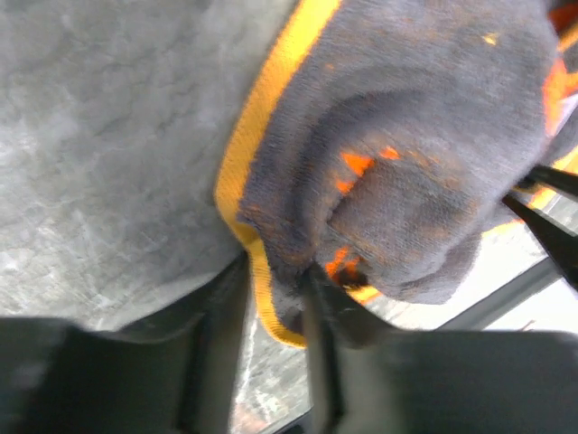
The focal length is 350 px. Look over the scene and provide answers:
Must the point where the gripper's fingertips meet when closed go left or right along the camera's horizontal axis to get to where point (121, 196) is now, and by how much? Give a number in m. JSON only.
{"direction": "left", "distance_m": 0.043}

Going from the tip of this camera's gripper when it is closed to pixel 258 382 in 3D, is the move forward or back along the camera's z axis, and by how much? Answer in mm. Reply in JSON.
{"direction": "forward", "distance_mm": 91}

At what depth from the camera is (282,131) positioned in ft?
0.361

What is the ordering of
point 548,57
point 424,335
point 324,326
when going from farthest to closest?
point 548,57 → point 324,326 → point 424,335

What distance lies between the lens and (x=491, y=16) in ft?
0.319

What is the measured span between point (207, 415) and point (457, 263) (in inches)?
5.86

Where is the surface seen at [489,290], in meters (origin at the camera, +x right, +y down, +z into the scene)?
(0.222, 0.079, 0.387)

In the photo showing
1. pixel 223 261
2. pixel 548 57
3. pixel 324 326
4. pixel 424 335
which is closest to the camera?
pixel 424 335

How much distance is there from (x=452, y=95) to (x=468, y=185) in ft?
0.095

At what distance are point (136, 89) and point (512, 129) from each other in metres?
0.110

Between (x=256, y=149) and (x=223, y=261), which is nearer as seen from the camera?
(x=256, y=149)

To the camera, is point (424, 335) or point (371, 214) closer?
point (424, 335)

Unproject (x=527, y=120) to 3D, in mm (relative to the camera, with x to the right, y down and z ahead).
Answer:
(74, -30, 108)

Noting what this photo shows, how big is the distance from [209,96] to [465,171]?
0.269 feet

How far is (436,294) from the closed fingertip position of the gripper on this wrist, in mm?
102

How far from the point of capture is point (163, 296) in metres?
0.139

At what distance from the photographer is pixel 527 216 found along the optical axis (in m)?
0.181

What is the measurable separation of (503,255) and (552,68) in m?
0.270

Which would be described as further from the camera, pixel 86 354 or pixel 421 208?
pixel 421 208

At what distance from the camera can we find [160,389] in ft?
0.183

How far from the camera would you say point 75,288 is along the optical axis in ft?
0.382

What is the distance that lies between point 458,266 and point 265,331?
0.359 feet

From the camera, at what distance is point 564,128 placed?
20.4 cm

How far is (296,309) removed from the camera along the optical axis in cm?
16.8

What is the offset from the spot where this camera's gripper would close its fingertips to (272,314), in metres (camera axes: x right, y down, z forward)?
(-0.001, 0.025, 0.010)

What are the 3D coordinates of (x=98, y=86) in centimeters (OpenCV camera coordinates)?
(-4.4, -3.1, 8.2)

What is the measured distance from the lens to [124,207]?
106 mm
